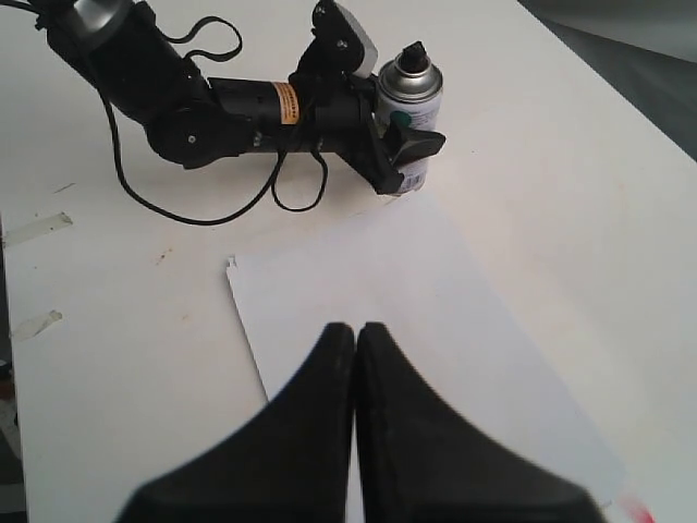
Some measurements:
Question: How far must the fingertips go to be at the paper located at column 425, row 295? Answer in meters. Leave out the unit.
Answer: 0.381

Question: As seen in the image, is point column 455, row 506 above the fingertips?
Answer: no

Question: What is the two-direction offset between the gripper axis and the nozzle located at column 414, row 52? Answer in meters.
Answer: 0.060 to the right and 0.063 up

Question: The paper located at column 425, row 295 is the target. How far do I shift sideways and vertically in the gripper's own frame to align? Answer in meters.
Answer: 0.074 to the right and 0.147 down

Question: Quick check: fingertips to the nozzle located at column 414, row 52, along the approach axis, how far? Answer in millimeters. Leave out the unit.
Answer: 388

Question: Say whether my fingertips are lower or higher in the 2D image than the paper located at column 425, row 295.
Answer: lower

